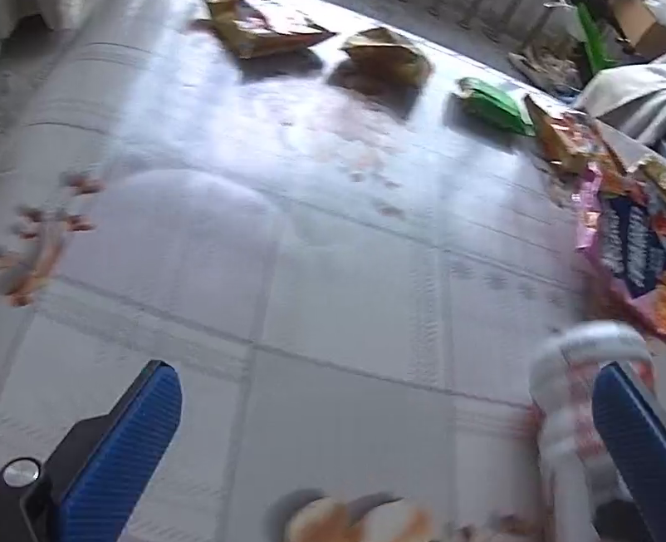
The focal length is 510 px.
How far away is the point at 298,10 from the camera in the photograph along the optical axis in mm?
399

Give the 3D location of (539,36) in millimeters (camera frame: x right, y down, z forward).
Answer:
(883, -1006, 1910)

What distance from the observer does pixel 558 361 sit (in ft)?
0.721

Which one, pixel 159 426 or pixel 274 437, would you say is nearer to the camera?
pixel 159 426

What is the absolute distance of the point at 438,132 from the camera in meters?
0.386

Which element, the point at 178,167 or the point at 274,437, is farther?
the point at 178,167

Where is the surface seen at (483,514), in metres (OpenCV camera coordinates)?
(0.067, 0.114, 0.210)

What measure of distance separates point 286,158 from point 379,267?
0.296ft

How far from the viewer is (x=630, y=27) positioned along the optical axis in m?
1.194

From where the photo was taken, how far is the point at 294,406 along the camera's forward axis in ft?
0.707

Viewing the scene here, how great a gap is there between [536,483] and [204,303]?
0.185 m

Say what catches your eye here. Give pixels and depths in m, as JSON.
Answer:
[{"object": "green packet", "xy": [492, 106], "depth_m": 0.411}]

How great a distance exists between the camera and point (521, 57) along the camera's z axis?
1849 millimetres

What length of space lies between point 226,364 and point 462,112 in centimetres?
31.5

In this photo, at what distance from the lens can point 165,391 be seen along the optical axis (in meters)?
0.107

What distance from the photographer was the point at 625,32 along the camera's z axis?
1.218 metres

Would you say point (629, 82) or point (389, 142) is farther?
point (629, 82)

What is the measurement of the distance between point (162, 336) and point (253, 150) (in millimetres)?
139
